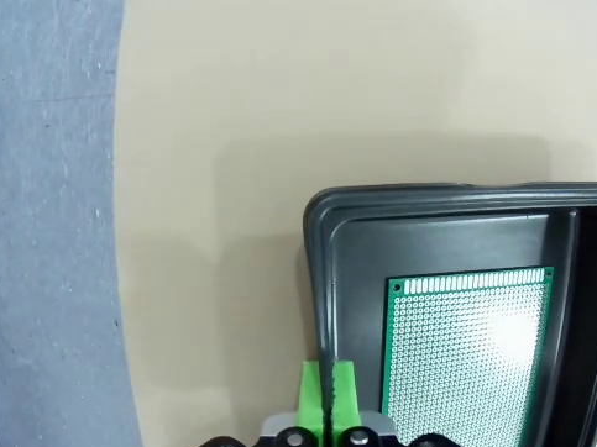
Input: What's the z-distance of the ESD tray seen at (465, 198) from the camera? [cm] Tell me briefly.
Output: About 13.1 centimetres.
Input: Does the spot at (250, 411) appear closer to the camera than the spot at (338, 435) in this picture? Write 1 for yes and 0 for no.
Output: 0
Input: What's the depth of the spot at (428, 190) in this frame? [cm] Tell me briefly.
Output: It's 12.9 centimetres away.
